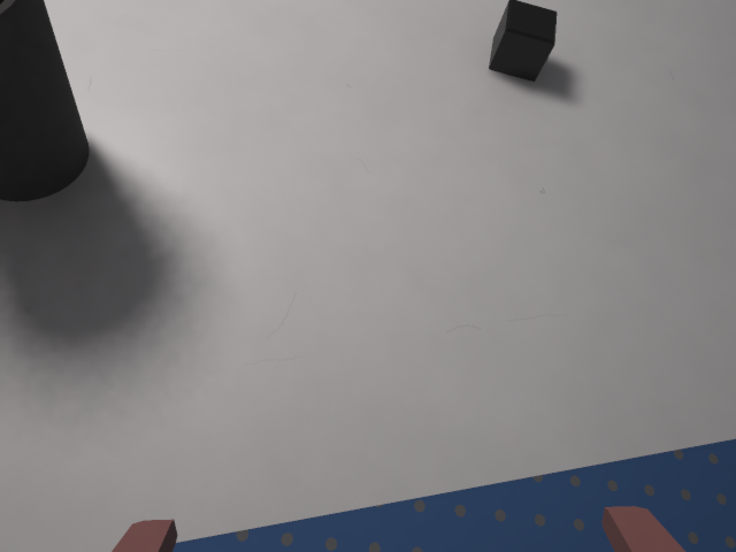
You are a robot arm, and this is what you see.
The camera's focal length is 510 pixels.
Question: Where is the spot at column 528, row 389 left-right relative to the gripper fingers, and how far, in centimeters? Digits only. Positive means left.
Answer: -7.1

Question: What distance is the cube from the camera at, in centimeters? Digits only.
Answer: 30.1

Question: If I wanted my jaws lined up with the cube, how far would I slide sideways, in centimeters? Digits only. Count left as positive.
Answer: -9.1

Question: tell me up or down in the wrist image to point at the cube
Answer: up

